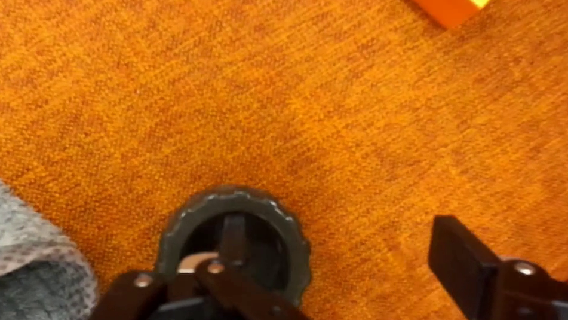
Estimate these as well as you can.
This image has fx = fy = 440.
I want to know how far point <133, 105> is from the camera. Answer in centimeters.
18.2 cm
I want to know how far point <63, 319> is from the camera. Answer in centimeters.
16.4 cm
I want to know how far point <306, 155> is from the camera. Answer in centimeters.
19.3 cm
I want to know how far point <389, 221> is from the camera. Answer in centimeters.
20.0 cm
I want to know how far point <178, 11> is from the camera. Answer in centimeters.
18.3 cm
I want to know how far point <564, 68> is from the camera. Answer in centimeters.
21.0 cm
